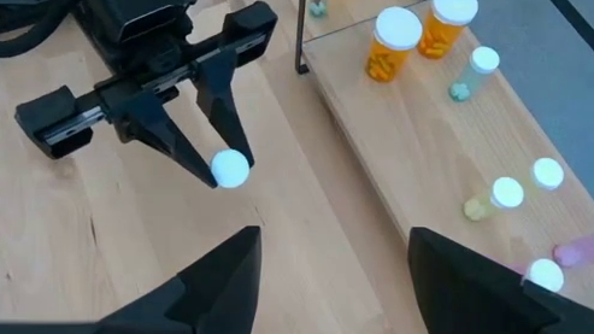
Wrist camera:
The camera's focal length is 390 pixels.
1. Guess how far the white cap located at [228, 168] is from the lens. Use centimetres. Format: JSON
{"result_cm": 26.5}
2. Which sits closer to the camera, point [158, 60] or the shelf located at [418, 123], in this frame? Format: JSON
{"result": "point [158, 60]"}
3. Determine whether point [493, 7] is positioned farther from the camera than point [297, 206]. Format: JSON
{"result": true}
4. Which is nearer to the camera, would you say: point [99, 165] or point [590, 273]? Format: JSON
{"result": "point [590, 273]"}
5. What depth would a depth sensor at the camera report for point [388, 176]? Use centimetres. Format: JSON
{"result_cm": 39.2}
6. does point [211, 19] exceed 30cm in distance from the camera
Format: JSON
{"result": true}
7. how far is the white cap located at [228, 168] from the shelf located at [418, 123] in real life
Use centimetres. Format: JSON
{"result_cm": 23.6}
